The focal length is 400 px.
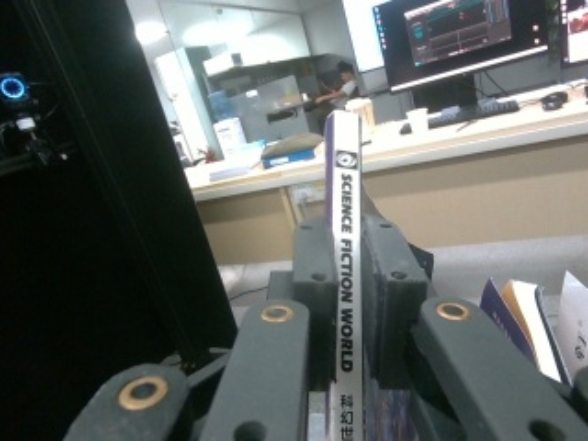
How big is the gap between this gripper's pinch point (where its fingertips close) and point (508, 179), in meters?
1.364

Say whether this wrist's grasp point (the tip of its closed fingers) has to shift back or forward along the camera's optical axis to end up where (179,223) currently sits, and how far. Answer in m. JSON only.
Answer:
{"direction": "forward", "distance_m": 1.278}

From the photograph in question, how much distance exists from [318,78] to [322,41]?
20.48 inches

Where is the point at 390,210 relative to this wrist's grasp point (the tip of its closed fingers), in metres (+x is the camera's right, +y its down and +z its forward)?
(0.348, -0.044, 1.369)

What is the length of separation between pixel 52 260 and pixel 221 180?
69.9 centimetres

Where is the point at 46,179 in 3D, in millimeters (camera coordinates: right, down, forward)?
(-770, -129, 1264)

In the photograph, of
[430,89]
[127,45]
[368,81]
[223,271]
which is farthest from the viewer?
[368,81]

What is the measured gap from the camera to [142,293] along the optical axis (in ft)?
5.161

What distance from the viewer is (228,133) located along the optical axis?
4.750 m

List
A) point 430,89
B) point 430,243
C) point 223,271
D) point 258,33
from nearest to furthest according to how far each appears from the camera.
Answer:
point 430,243 < point 430,89 < point 223,271 < point 258,33

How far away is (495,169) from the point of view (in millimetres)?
1283

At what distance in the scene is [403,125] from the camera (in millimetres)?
1587

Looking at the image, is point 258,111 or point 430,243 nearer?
point 430,243

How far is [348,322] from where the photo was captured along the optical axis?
9.3cm

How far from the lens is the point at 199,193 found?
1.762m

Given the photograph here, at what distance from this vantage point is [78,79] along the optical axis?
1.246 meters

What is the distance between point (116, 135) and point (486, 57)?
1360 millimetres

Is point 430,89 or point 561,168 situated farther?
point 430,89

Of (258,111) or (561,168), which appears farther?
(258,111)

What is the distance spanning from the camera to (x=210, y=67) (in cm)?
484.4

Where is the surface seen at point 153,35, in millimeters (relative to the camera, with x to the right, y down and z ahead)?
(-1618, -2129, 4639)

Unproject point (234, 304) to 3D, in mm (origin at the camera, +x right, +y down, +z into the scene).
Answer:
(-331, 466, 2236)

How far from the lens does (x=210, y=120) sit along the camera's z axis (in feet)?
16.116

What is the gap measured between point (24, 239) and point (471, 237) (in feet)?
4.771

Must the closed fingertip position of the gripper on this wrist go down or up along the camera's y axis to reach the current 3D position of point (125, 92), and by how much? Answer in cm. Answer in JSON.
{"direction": "up", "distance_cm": 40.4}

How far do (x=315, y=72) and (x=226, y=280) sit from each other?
2883 mm

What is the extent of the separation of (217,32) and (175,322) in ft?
13.695
